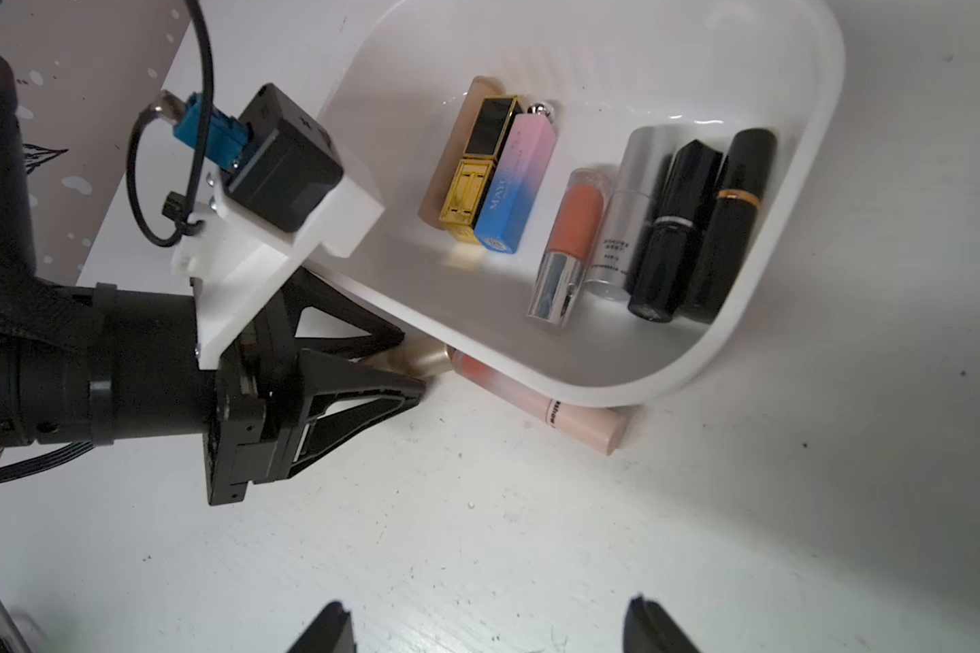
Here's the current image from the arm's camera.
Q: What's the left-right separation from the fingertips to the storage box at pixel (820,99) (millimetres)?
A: From here, 107 millimetres to the right.
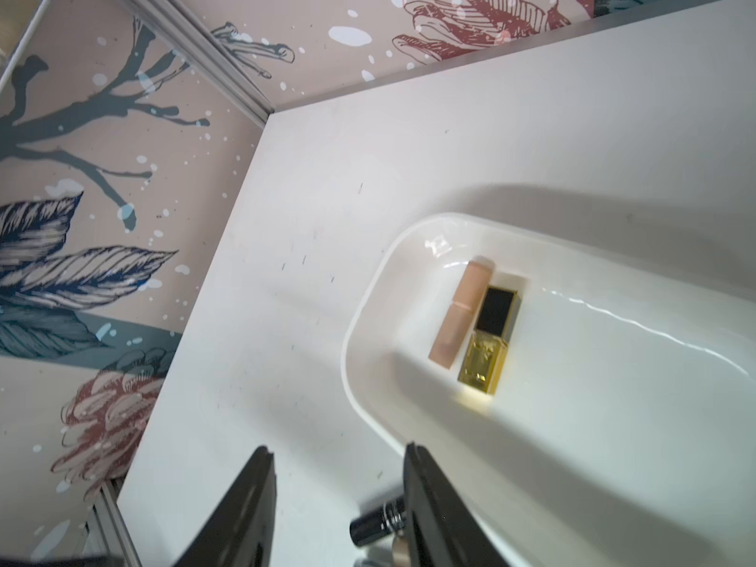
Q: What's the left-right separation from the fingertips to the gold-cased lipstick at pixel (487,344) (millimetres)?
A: From here, 113 millimetres to the right.
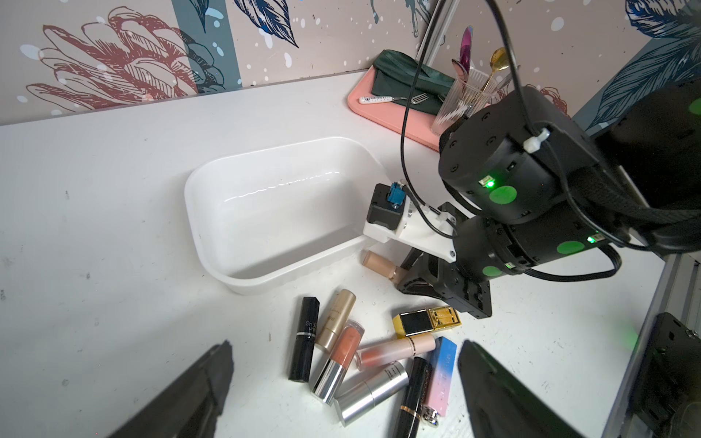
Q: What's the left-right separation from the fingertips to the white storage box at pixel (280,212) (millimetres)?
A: From here, 92 millimetres to the left.
